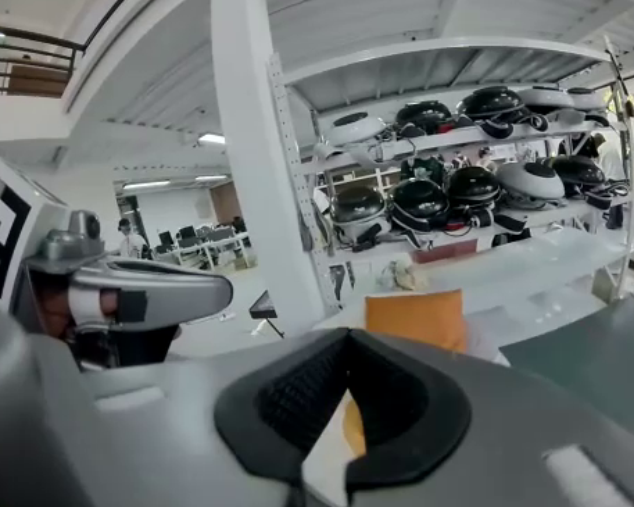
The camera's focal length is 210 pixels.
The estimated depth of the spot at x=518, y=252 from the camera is 1.070 m.
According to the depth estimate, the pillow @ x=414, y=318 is 0.716 m from the camera.
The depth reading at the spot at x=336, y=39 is 1.484 m.
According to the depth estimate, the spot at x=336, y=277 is 1.635 m from the camera.
